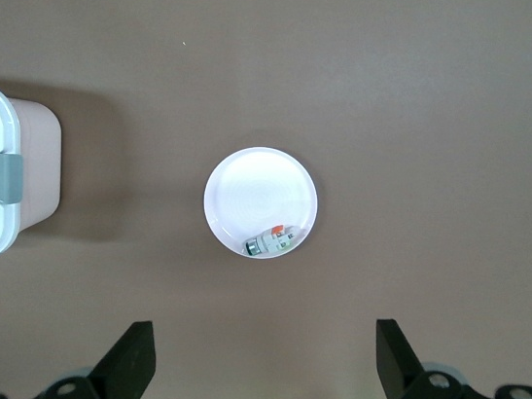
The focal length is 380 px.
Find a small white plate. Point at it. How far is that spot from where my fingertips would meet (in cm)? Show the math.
Where the fingertips would meet: at (265, 326), depth ≈ 16.4 cm
Small white plate: at (261, 190), depth ≈ 61.9 cm
Forward = object depth − fingertip depth = 61.9 − 16.4 = 45.5 cm
Right of the fingertips ≈ -3.7 cm
Down from the fingertips ≈ -5.8 cm
Total distance = √(forward² + right² + down²) = √(45.5² + (-3.7)² + (-5.8)²) = 46.0 cm
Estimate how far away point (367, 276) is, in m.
0.645
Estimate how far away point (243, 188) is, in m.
0.619
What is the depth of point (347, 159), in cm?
61.4
